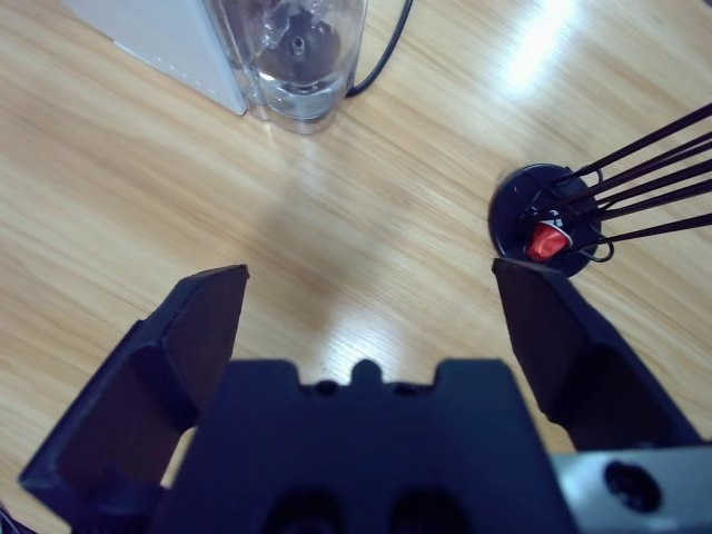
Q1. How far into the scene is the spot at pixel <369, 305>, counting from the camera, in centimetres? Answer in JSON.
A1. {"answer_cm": 29.3}

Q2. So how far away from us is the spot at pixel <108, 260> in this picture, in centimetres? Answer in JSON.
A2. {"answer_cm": 26.7}

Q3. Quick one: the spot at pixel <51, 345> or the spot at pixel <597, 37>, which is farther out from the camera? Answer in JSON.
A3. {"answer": "spot at pixel <597, 37>"}

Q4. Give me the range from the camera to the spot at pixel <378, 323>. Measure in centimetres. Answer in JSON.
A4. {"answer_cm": 29.4}

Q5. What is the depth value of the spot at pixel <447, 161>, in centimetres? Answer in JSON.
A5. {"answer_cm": 30.7}

